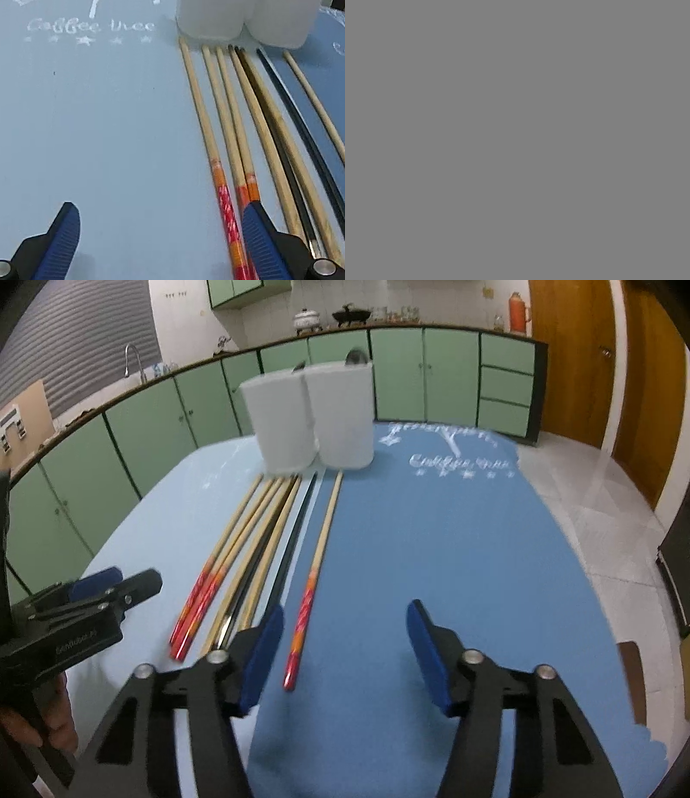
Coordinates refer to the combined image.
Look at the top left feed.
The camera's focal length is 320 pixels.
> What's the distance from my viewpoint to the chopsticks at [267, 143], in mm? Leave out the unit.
201
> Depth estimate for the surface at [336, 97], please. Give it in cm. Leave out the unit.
25.7
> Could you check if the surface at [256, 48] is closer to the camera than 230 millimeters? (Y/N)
N
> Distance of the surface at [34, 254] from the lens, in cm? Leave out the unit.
8.1
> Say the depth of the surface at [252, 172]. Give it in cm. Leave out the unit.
18.3
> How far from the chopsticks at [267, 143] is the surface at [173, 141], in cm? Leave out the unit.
6.2
